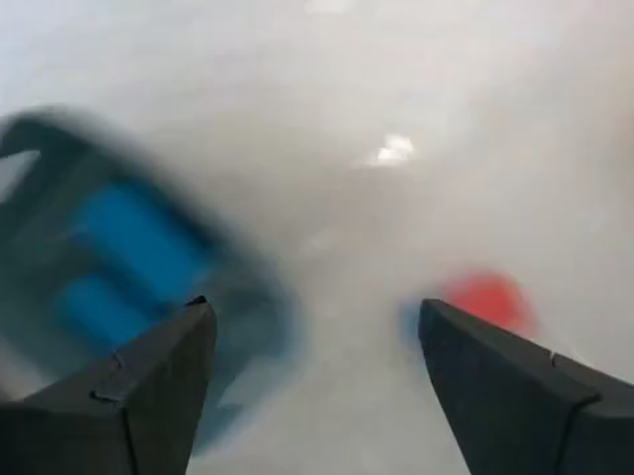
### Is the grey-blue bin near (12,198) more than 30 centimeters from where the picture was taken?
nope

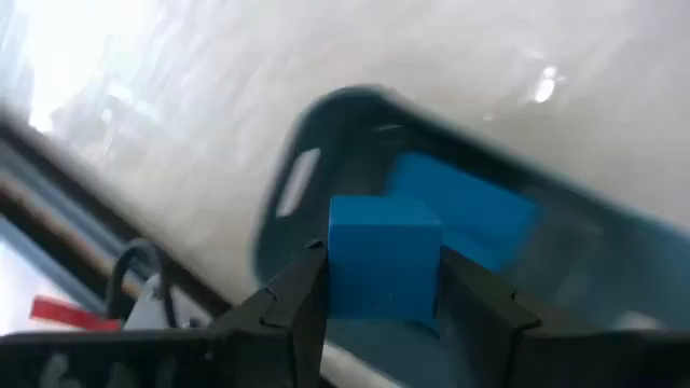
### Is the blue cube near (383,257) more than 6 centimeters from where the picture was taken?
yep

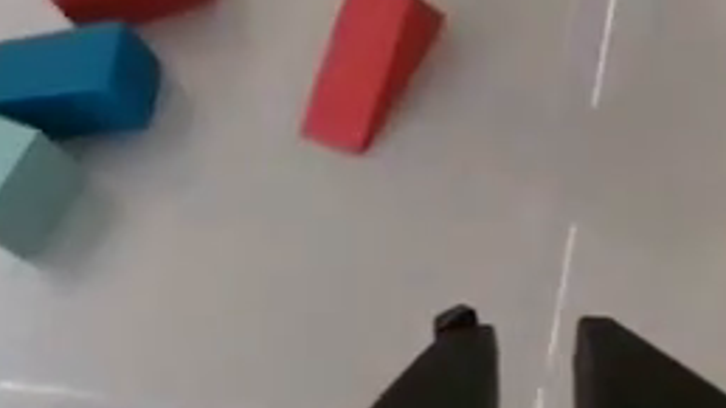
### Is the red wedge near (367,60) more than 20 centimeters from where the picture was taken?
yep

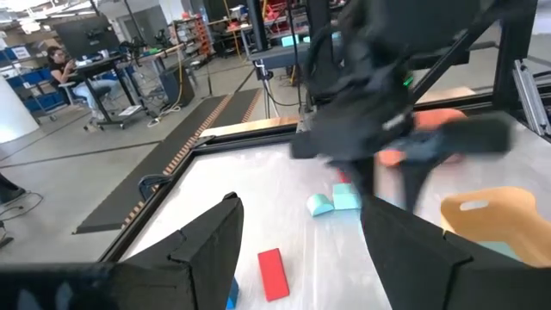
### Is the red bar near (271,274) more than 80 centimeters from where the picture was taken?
nope

